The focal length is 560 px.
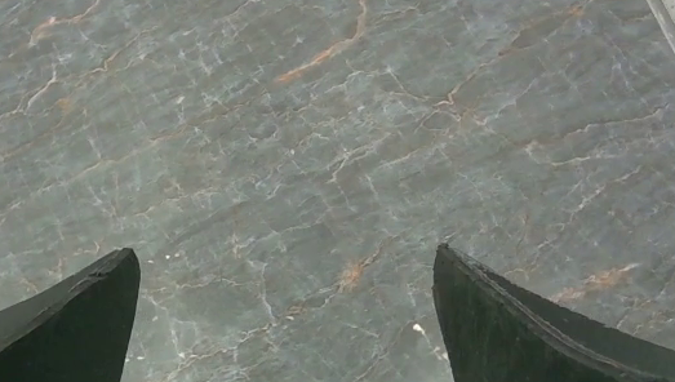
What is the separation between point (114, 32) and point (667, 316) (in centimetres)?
47.6

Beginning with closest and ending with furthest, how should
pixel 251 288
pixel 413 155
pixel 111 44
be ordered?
pixel 251 288 < pixel 413 155 < pixel 111 44

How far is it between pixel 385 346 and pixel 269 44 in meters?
0.259

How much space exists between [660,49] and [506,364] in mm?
416

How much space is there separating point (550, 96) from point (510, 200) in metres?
0.090

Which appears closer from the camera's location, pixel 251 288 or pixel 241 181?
pixel 251 288

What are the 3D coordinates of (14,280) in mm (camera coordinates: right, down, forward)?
(-248, 69, 406)

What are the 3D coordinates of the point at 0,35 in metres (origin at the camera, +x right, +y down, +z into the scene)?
(-0.314, -0.145, 0.492)

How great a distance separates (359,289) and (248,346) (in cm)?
8.6

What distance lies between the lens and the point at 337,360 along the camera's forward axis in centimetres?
37.1

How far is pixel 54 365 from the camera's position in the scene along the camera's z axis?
92 millimetres

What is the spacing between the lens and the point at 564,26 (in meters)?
0.449

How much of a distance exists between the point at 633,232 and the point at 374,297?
0.580 ft

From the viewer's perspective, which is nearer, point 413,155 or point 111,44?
point 413,155

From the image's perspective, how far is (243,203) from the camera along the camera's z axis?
1.364 ft

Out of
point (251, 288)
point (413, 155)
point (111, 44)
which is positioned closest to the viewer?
point (251, 288)

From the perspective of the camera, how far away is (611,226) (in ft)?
1.282

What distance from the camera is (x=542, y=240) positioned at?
39.1cm

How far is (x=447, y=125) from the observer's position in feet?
1.397

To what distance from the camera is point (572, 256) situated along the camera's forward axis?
0.385 meters

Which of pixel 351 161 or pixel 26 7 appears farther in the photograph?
pixel 26 7

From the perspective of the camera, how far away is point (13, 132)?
454 mm

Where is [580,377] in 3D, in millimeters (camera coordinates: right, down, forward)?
(32, 25, 77)
